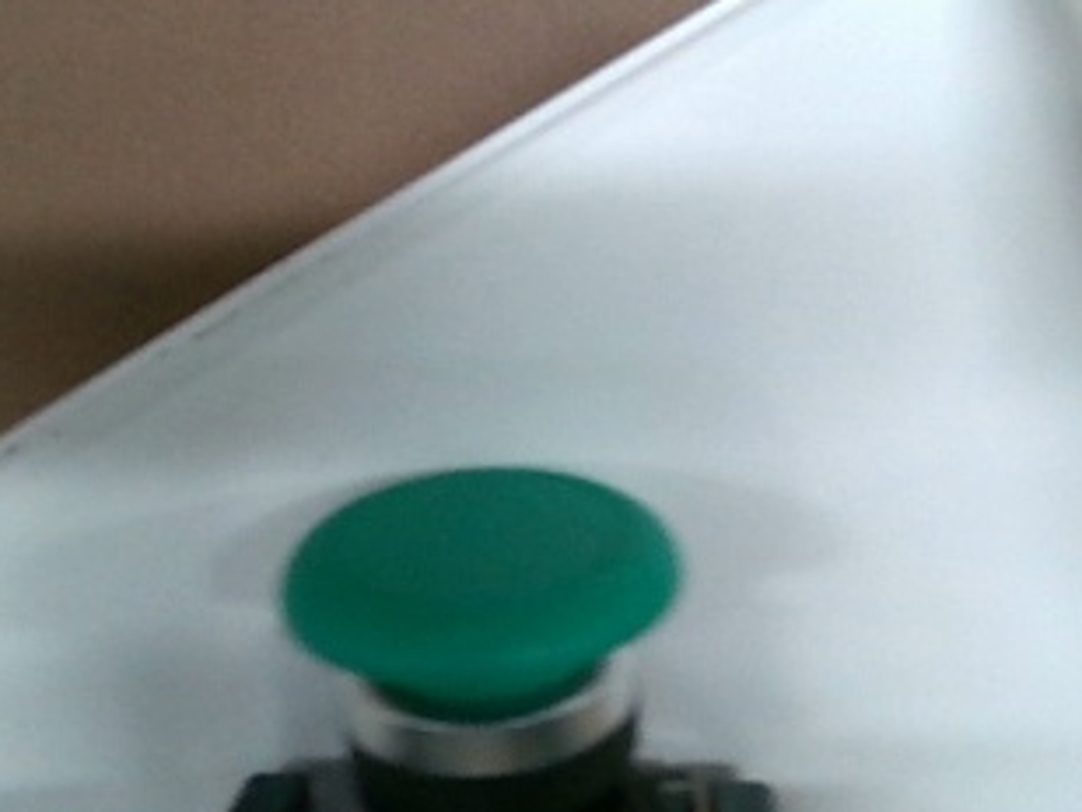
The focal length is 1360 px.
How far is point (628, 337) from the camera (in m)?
0.158
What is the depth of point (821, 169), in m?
0.153
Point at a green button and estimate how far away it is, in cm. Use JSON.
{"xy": [474, 596], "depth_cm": 13.9}
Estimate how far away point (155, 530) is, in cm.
16.5
